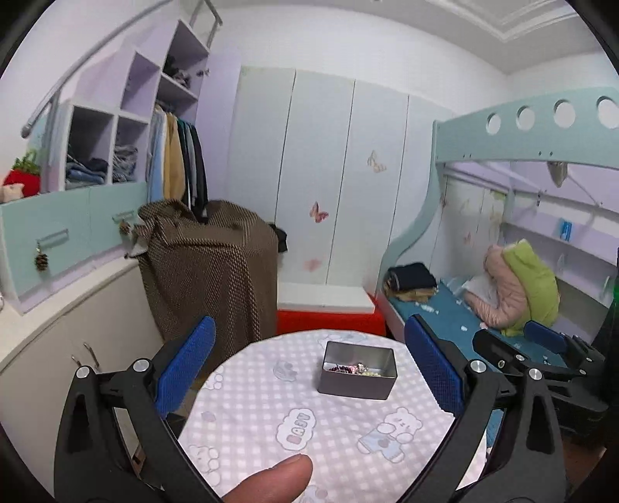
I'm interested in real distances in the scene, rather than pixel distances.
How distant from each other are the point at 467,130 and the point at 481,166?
0.601m

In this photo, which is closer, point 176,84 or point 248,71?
point 176,84

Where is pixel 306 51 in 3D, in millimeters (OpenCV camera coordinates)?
(-23, -1336, 1200)

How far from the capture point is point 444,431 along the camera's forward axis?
284mm

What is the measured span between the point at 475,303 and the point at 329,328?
0.977 metres

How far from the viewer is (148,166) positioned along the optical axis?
0.846 meters

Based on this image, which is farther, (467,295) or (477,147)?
(467,295)

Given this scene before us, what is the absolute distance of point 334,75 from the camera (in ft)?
4.154

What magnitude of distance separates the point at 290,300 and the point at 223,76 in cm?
149.4

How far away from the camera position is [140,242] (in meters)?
0.755

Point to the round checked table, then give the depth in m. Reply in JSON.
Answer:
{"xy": [271, 418], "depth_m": 0.331}

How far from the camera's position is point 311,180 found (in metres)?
1.465

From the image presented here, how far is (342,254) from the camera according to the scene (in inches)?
63.39

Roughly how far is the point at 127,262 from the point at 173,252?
20.1cm

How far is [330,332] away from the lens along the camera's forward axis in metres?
0.611

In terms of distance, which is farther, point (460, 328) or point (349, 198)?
point (349, 198)

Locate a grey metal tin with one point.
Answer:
[358, 372]

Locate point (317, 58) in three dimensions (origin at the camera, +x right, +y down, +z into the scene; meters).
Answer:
(0.047, -1.279, 1.221)

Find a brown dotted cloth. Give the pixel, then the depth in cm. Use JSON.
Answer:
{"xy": [209, 271], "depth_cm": 79.5}

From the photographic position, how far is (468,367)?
0.064 meters
